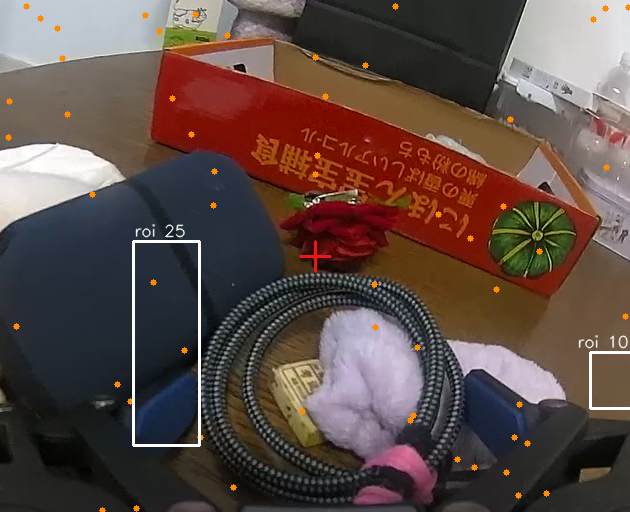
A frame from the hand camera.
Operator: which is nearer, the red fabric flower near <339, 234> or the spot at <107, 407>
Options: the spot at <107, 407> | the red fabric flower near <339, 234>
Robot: the spot at <107, 407>
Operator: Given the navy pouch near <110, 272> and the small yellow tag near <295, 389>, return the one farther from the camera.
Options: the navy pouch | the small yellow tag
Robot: the small yellow tag
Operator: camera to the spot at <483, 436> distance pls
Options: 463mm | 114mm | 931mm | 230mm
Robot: 114mm
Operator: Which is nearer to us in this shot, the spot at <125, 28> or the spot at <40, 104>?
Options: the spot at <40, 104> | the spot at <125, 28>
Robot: the spot at <40, 104>
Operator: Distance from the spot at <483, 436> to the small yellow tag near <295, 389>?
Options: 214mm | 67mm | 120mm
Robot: 67mm
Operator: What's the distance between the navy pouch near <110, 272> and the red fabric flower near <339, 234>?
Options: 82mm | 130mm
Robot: 130mm
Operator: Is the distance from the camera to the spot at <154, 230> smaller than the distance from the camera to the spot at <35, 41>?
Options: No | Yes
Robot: Yes
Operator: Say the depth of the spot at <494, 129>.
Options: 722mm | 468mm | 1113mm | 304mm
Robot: 468mm
